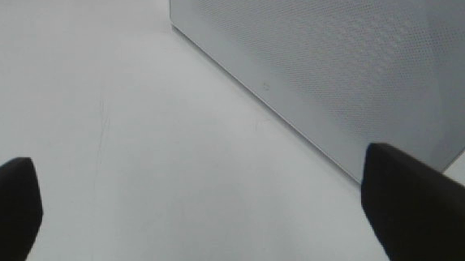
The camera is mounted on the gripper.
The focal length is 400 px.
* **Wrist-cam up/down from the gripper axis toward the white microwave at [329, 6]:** Up
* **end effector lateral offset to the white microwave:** 106 mm to the right
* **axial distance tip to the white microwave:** 226 mm
